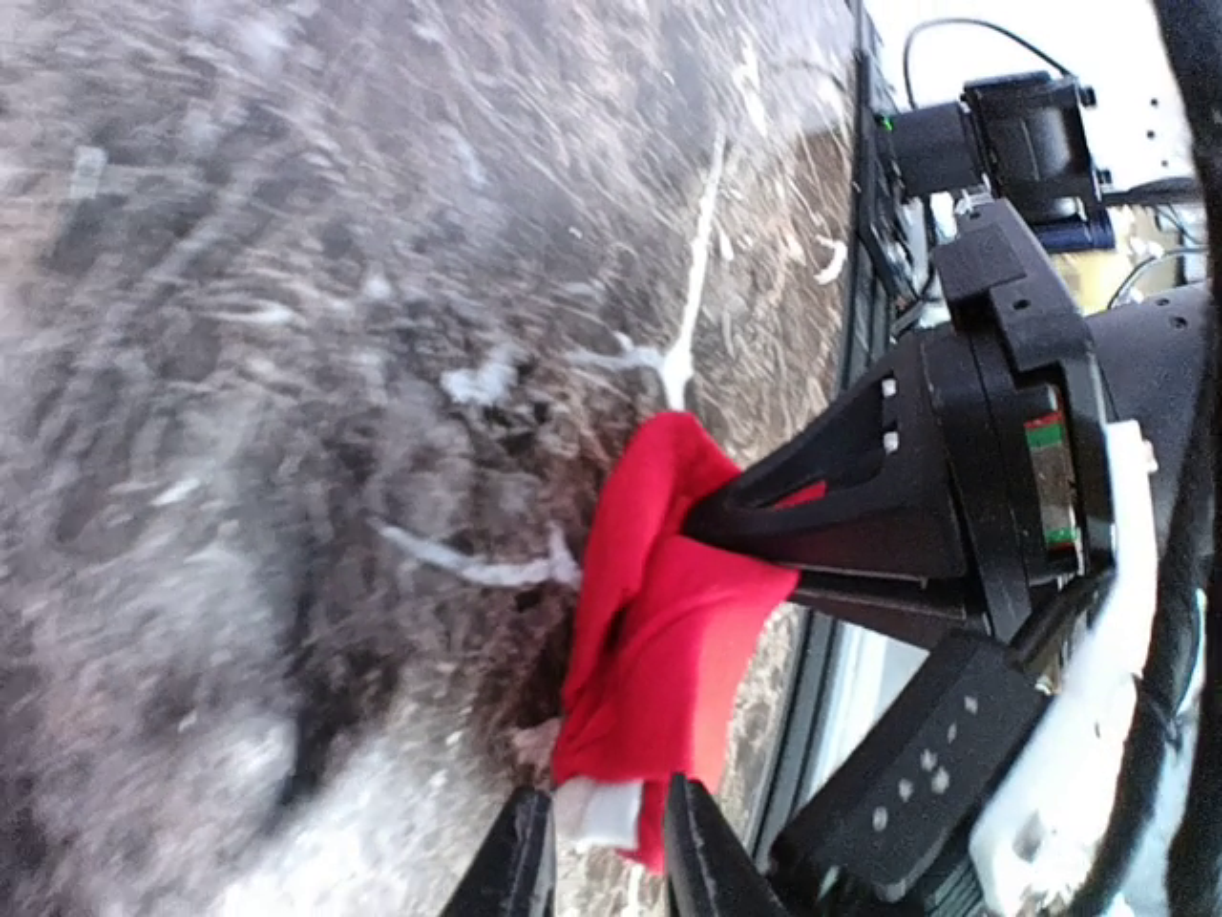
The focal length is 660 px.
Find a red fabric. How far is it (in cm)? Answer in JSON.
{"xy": [673, 610], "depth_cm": 12.9}
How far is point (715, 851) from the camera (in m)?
0.070
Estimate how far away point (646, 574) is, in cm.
13.8
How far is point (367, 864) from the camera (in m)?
0.101
